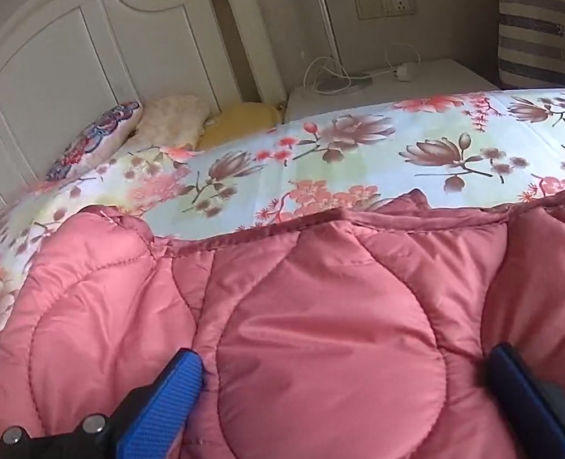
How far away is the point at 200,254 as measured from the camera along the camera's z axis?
0.521 ft

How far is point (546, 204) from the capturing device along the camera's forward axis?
12.2cm

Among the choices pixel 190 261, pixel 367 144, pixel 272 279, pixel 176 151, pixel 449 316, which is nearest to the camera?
pixel 449 316

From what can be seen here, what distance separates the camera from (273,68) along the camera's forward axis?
3.048ft

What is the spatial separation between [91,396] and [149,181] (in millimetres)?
296

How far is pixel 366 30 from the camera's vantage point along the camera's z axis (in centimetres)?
86.7

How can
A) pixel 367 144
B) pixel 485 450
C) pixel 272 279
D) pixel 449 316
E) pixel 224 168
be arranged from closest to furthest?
1. pixel 485 450
2. pixel 449 316
3. pixel 272 279
4. pixel 367 144
5. pixel 224 168

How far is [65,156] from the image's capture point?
0.782 metres

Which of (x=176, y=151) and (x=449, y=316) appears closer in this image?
(x=449, y=316)

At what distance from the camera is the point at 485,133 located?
254 millimetres

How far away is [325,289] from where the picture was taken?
0.121 m

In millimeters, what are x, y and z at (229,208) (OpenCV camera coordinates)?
(-43, -18, 281)

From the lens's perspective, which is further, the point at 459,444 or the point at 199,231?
the point at 199,231

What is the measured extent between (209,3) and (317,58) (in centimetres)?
36.4

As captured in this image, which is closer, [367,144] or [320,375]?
[320,375]

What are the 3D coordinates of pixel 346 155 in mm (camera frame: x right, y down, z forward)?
(53, -63, 286)

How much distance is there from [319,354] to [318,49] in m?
0.988

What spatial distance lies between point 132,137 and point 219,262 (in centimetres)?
79.5

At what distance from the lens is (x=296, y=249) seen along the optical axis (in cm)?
14.1

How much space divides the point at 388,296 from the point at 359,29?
0.985 m

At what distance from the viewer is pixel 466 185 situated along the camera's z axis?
0.214m

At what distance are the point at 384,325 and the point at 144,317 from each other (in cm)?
9.6

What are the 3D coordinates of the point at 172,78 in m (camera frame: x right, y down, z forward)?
(-0.351, -0.460, 0.947)
